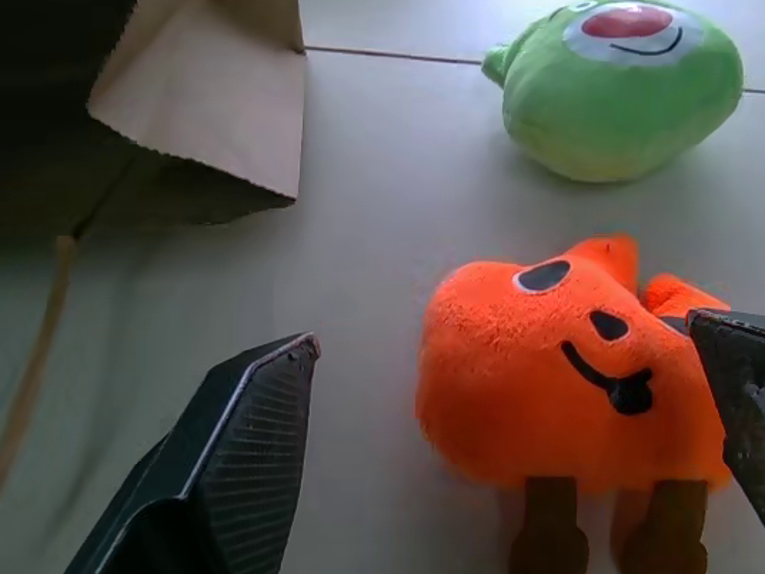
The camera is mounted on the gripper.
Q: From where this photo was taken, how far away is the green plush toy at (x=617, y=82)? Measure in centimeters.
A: That's 18.2 cm.
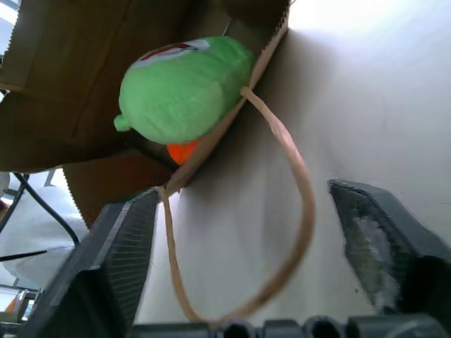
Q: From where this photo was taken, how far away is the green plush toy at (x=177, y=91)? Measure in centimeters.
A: That's 16.6 cm.
